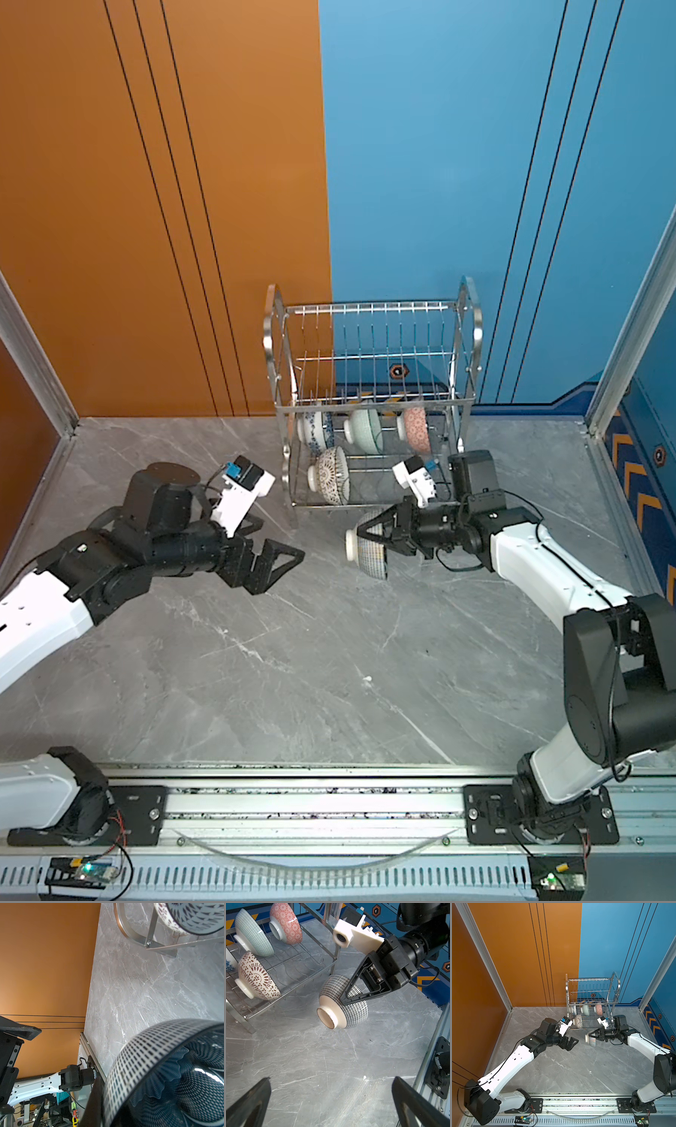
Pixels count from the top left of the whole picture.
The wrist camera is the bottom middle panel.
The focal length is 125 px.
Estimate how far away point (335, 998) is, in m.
0.216
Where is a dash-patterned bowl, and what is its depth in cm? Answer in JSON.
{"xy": [353, 1018], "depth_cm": 22.6}
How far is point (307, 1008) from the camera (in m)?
0.391
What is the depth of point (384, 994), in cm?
20.1
